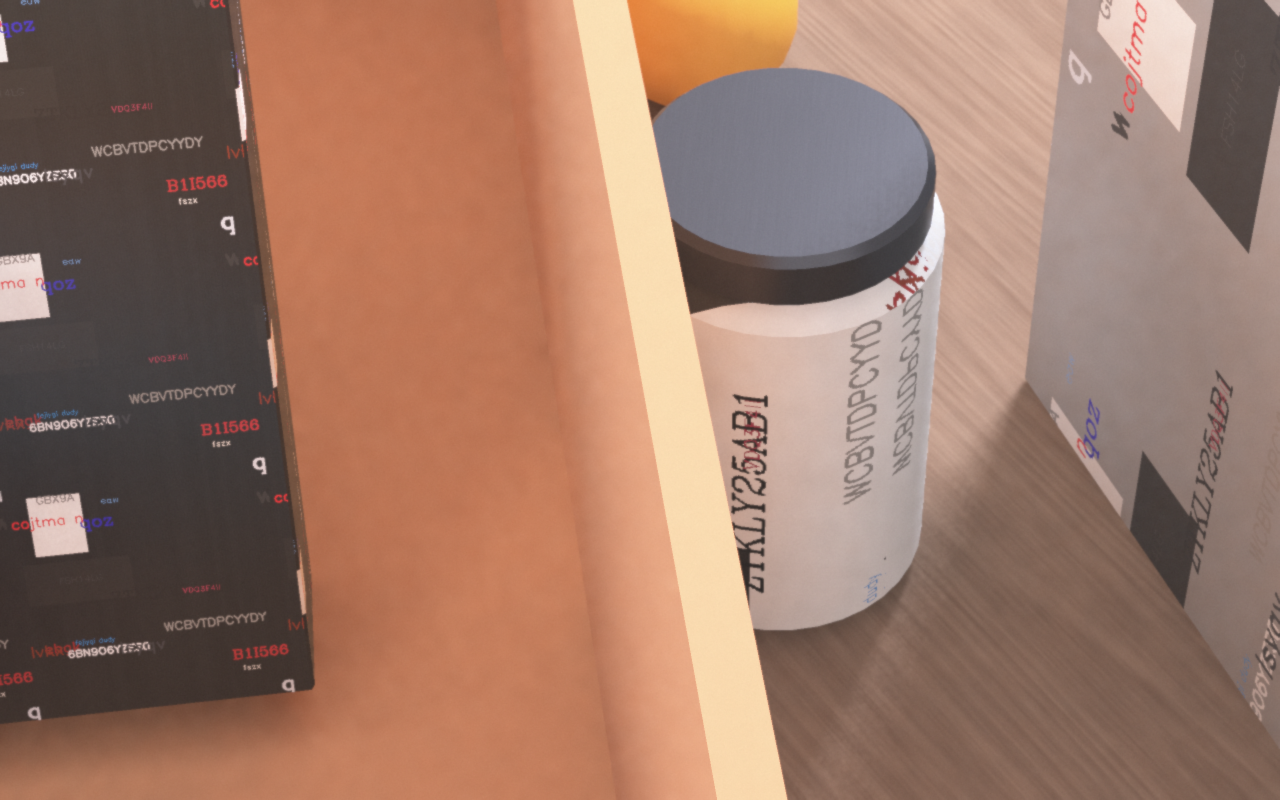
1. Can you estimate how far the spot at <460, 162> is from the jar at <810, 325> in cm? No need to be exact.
23 cm
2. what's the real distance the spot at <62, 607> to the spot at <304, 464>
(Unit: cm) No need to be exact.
11 cm
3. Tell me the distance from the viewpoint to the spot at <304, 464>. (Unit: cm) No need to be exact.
77 cm
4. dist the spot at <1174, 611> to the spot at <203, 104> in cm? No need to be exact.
28 cm
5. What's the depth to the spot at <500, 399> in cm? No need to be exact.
79 cm
